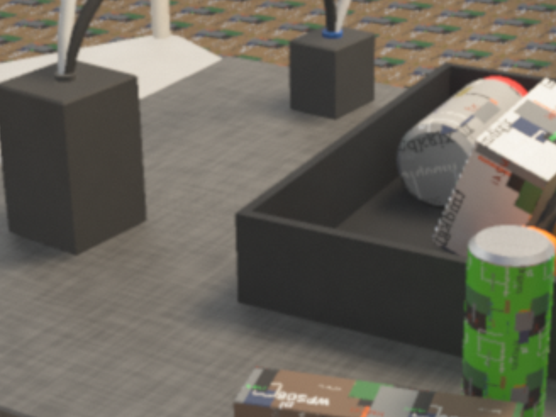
<question>Which one is more in the foreground, the surface at 539,211 or the can at 509,319?</question>
<answer>The closer one is the can at 509,319.</answer>
<question>Which one is more in the foreground, the surface at 495,272 or the box at 522,166?</question>
<answer>The closer one is the surface at 495,272.</answer>
<question>Which one is more in the foreground, the surface at 344,299 or the surface at 343,194?</question>
<answer>The closer one is the surface at 344,299.</answer>
<question>Which one is more in the foreground, the surface at 175,326 or the surface at 358,404?</question>
<answer>The closer one is the surface at 358,404.</answer>
<question>In this picture, how far from the camera is the surface at 170,319? Give it in centimetres.</question>
<answer>Its depth is about 106.2 centimetres.</answer>
<question>Please give distance of the box at 522,166 from the can at 509,319. Give it in centimetres.</question>
<answer>Roughly 22.5 centimetres in a straight line.</answer>
<question>Compute the norm of the vector from the surface at 539,211 to the surface at 344,299. Give it in centimetres.</question>
<answer>I get 18.0 centimetres.</answer>
